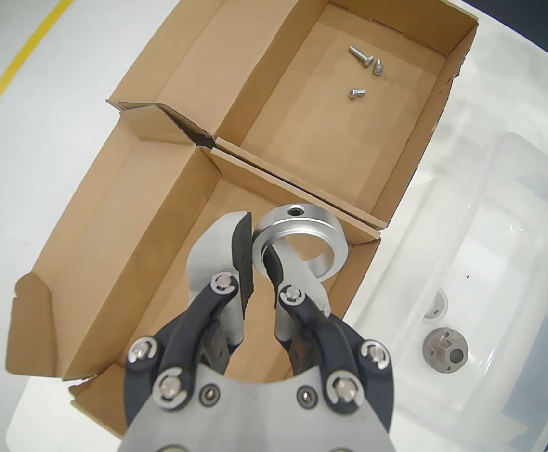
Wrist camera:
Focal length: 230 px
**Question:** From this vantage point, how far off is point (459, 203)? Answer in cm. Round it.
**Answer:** Approx. 32 cm.

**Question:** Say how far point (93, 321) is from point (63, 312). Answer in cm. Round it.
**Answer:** Approx. 11 cm.

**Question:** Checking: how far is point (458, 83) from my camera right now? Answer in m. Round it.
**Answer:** Approx. 0.35 m.

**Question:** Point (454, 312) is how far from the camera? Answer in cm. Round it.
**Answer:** Approx. 30 cm.

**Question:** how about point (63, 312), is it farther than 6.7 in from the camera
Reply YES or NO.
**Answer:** YES.

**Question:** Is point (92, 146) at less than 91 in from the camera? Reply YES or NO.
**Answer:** YES.

